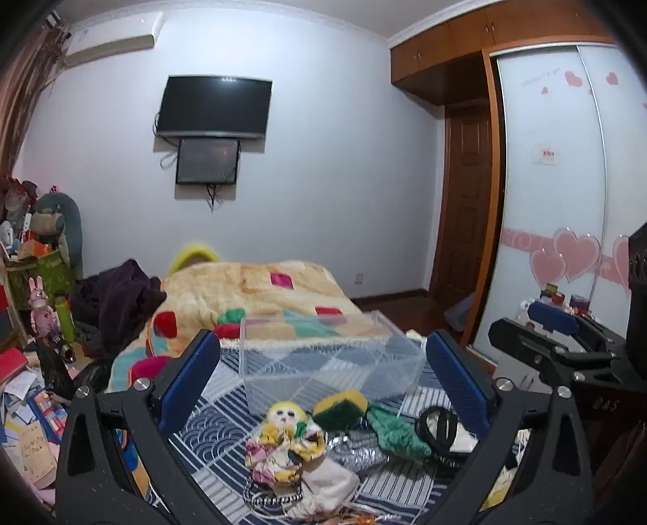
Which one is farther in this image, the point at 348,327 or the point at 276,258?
the point at 276,258

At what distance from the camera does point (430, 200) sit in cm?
226.7

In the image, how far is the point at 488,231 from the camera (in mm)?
1171

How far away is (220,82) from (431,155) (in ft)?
6.52

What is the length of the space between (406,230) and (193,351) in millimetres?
2294

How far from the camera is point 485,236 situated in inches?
70.03

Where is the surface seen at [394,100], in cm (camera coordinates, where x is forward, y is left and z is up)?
(183.0, -63.5, 144.2)

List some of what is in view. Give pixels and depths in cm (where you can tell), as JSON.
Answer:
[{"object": "dark garment", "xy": [117, 303], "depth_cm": 55.9}, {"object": "green cloth", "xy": [396, 432], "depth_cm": 21.4}, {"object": "clear plastic box", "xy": [324, 355]}, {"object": "black strap", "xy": [443, 432]}, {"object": "silver grey pouch", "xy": [358, 448], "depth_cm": 21.0}, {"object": "yellow-green sponge", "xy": [340, 408], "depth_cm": 24.4}]

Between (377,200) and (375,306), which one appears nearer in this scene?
(377,200)

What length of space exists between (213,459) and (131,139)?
173.9 centimetres

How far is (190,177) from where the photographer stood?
4.230 feet

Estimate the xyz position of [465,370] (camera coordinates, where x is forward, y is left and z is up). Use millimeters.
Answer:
(79, -55, -43)

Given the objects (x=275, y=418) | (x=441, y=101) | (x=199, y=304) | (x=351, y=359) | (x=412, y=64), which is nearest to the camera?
(x=275, y=418)

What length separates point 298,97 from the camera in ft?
4.91

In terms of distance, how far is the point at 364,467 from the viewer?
7.32 inches

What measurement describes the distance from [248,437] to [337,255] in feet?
5.75

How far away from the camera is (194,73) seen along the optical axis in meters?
1.14

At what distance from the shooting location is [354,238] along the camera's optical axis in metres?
1.99
